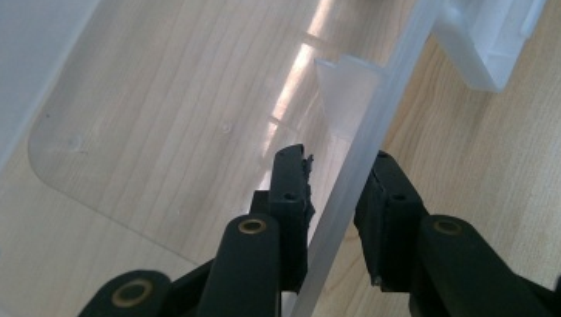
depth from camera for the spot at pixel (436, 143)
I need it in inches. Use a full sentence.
Seen from the camera, the spot at pixel (436, 143) lies at a depth of 6.7 inches.
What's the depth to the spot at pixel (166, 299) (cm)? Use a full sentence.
The estimated depth of the spot at pixel (166, 299) from the camera is 5.8 centimeters.
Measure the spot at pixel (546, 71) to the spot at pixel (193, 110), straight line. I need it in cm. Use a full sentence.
The distance separating the spot at pixel (546, 71) and the spot at pixel (193, 110) is roughly 18.9 centimeters.
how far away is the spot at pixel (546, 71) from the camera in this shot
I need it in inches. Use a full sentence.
The spot at pixel (546, 71) sits 6.5 inches from the camera.
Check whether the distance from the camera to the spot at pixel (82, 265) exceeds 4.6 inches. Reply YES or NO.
YES
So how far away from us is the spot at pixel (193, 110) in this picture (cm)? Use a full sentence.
The spot at pixel (193, 110) sits 19.4 centimeters from the camera.
